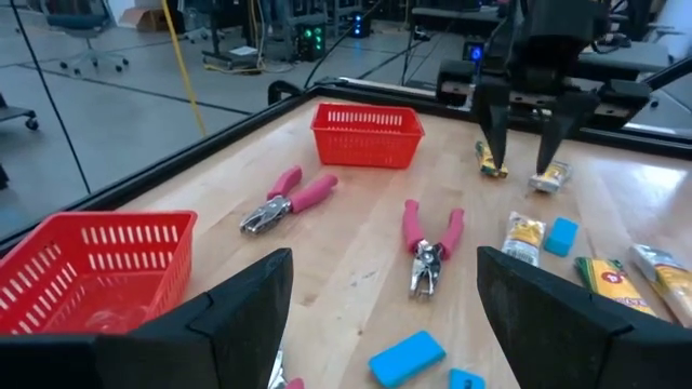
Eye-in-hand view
How far must you still advance to be level with the light-blue block near (406, 357)? 8.9 cm
Is the light-blue block near (406, 357) right of the gripper or left of it? right
